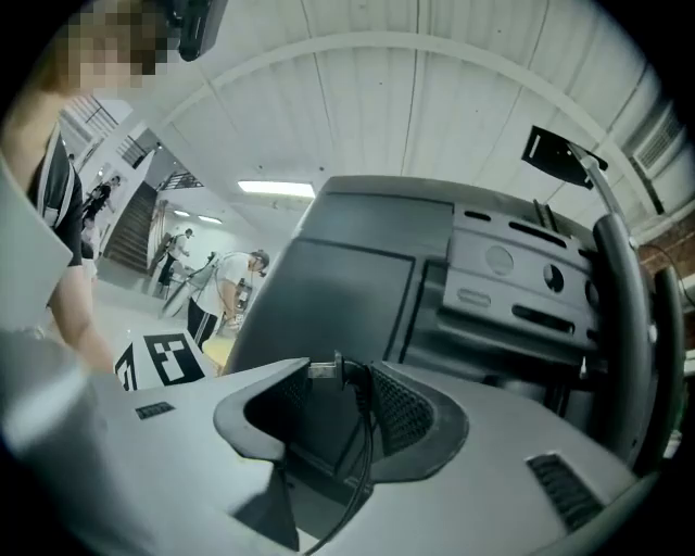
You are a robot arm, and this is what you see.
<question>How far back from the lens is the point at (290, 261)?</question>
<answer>That's 0.297 meters.</answer>
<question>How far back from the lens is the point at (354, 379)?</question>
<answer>That's 0.094 meters.</answer>
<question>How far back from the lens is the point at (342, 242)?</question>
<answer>That's 0.278 meters.</answer>
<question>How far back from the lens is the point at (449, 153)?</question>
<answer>That's 1.070 meters.</answer>
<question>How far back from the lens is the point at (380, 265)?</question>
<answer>That's 0.239 meters.</answer>
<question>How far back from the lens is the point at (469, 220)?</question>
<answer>That's 0.133 meters.</answer>
